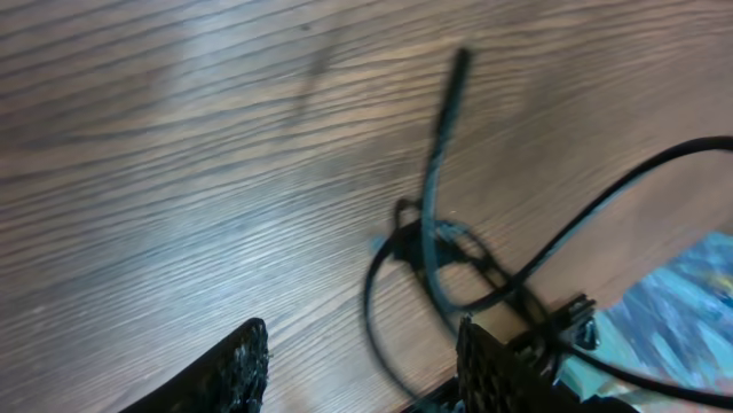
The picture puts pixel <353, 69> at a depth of 23.1 centimetres.
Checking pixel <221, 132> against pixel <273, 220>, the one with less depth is pixel <221, 132>.
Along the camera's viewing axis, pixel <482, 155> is 31.4 centimetres out.
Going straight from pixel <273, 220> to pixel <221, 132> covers 6.6 centimetres.
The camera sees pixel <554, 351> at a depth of 46.9 centimetres.
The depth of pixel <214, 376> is 6.4 centimetres.
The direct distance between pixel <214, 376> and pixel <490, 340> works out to 5.5 centimetres.
